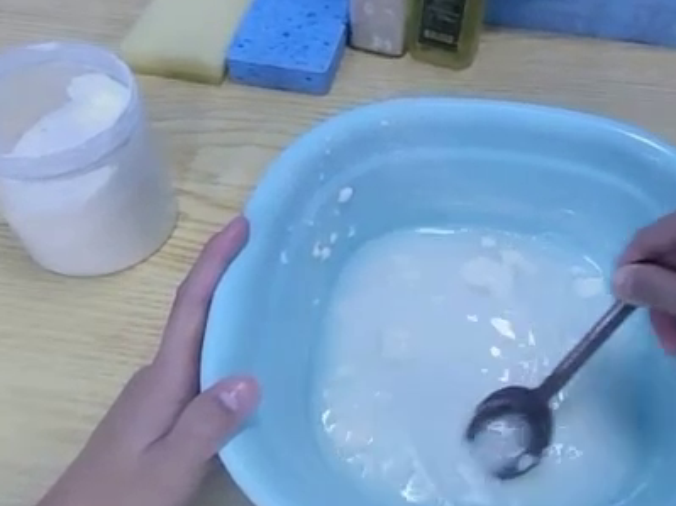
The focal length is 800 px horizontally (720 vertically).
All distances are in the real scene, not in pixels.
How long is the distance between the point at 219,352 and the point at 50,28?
1.145ft

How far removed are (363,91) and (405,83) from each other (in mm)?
30

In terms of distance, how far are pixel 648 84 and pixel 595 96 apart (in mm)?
47

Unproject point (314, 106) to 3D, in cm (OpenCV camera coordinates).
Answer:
(-1.6, -10.8, 53.7)

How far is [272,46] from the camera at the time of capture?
530 millimetres

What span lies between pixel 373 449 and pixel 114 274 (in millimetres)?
177

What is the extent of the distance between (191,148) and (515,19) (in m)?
0.253

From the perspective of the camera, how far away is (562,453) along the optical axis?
15.52 inches

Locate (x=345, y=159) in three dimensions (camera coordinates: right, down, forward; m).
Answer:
(0.004, -0.053, 0.415)

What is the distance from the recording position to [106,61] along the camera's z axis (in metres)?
0.409

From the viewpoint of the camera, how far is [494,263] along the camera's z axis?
458mm

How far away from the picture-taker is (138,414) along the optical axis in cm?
35.0

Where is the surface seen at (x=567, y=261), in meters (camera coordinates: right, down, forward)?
(0.132, 0.007, 0.456)

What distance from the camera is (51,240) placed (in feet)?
1.458

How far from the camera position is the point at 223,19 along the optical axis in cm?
55.8

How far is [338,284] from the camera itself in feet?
1.471

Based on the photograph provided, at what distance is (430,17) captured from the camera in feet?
1.699
